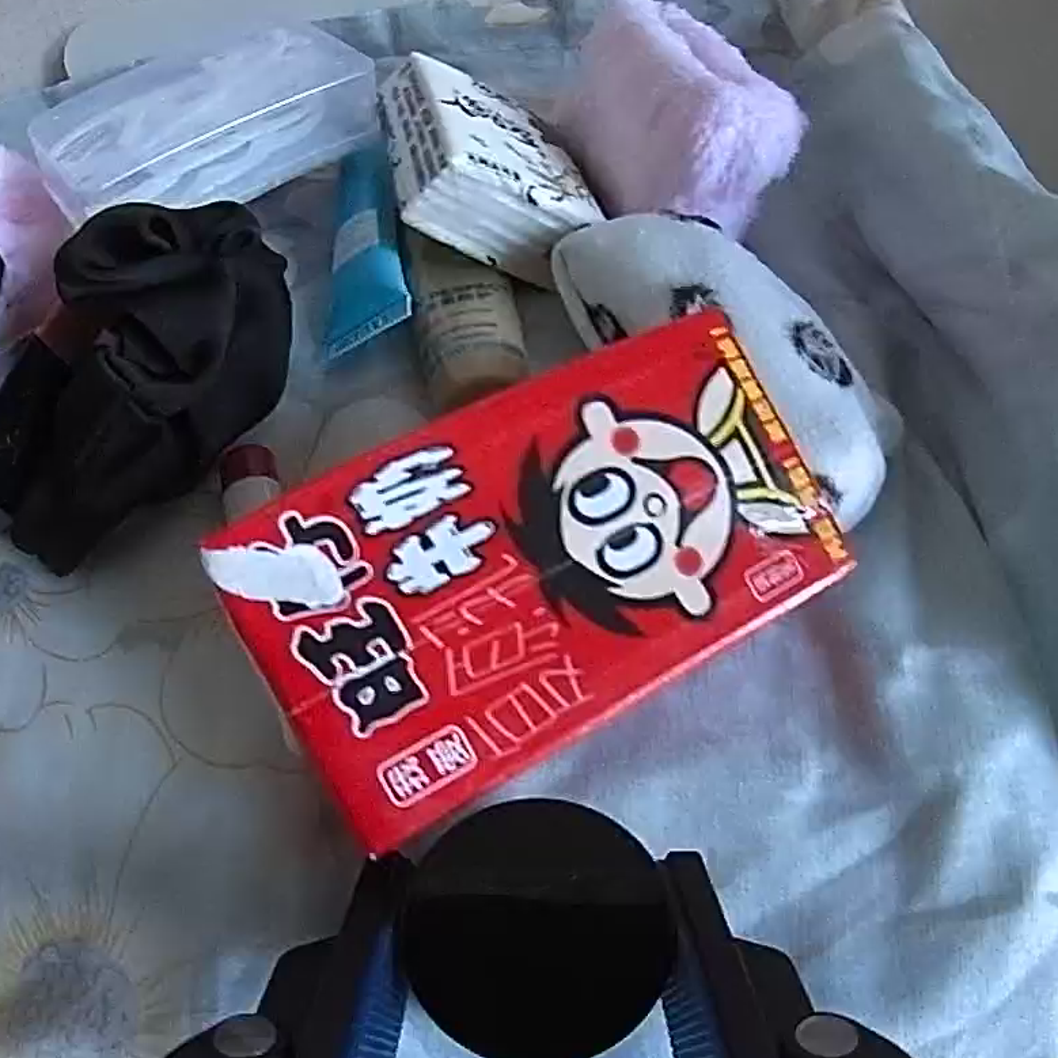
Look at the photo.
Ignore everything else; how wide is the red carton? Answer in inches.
2
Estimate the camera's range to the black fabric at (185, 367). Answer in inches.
5
